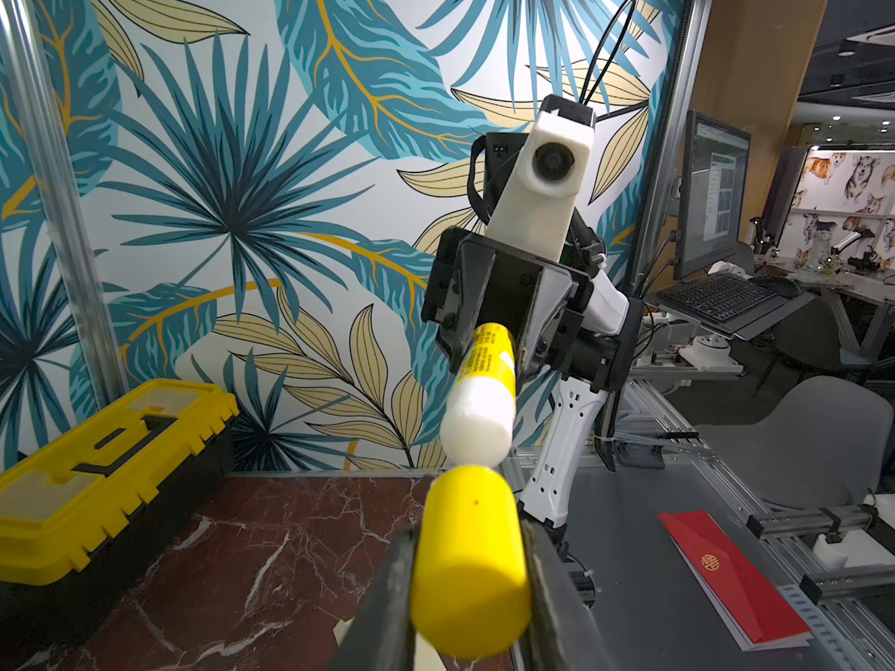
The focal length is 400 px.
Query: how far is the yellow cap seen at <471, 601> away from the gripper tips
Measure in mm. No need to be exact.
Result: 21 mm
